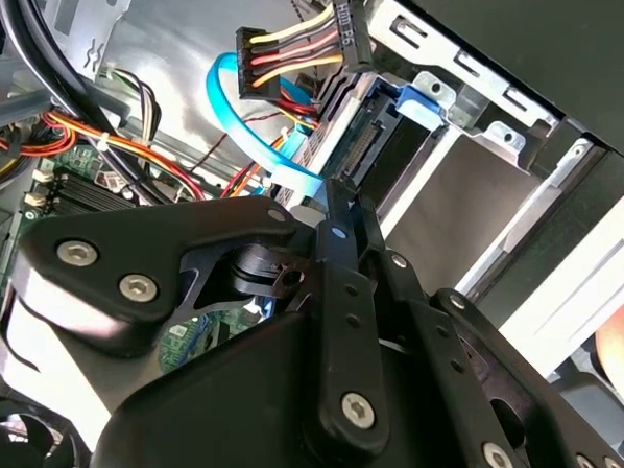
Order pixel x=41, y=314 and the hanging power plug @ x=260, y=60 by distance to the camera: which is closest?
pixel x=41, y=314

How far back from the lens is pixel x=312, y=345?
~7.8cm

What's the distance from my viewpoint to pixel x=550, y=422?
~8.4cm

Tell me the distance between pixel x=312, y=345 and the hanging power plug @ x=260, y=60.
~10.5cm

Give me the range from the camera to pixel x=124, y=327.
~6.6cm

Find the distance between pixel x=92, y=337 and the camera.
~6.7cm

